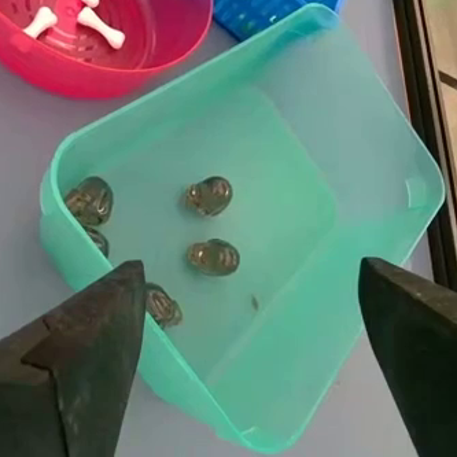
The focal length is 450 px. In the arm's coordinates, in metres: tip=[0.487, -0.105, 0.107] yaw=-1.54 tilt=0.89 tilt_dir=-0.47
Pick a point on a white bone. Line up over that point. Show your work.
White bone: at (89, 19)
Going straight down, the gripper lands at: (106, 329)
Offset right in the image ≈ -0.028 m
Offset up in the image ≈ 0.147 m
Image right, in the arm's axes = (cos(yaw), sin(yaw)) = (cos(-1.54), sin(-1.54)) = (0.031, -1.000)
Image up, in the arm's axes = (-sin(yaw), cos(yaw)) = (1.000, 0.031)
Move = offset right · image right + offset up · image up = -0.028 · (0.031, -1.000) + 0.147 · (1.000, 0.031) = (0.146, 0.033) m
Goal = tip + move = (0.487, -0.105) + (0.146, 0.033) = (0.633, -0.072) m
Length of the move = √(0.146² + 0.033²) = 0.150 m
Lined up to begin with (within 0.02 m)? 0.150 ≥ 0.02, so no
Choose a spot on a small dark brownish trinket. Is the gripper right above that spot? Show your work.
Small dark brownish trinket: at (89, 196)
Going straight down, the gripper lands at: (106, 329)
Offset right in the image ≈ -0.020 m
Offset up in the image ≈ 0.050 m
Image right, in the arm's axes = (cos(yaw), sin(yaw)) = (cos(-1.54), sin(-1.54)) = (0.031, -1.000)
Image up, in the arm's axes = (-sin(yaw), cos(yaw)) = (1.000, 0.031)
Move = offset right · image right + offset up · image up = -0.020 · (0.031, -1.000) + 0.050 · (1.000, 0.031) = (0.049, 0.022) m
Goal = tip + move = (0.487, -0.105) + (0.049, 0.022) = (0.536, -0.083) m
Length of the move = √(0.049² + 0.022²) = 0.054 m
Lined up (within 0.02 m)? 0.054 ≥ 0.02, so no
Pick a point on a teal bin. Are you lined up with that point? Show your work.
Teal bin: at (282, 120)
Going straight down, the gripper lands at: (106, 329)
Offset right in the image ≈ 0.100 m
Offset up in the image ≈ 0.136 m
Image right, in the arm's axes = (cos(yaw), sin(yaw)) = (cos(-1.54), sin(-1.54)) = (0.031, -1.000)
Image up, in the arm's axes = (-sin(yaw), cos(yaw)) = (1.000, 0.031)
Move = offset right · image right + offset up · image up = 0.100 · (0.031, -1.000) + 0.136 · (1.000, 0.031) = (0.139, -0.096) m
Goal = tip + move = (0.487, -0.105) + (0.139, -0.096) = (0.626, -0.201) m
Length of the move = √(0.139² + (-0.096)²) = 0.169 m
Lined up (within 0.02 m)? 0.169 ≥ 0.02, so no
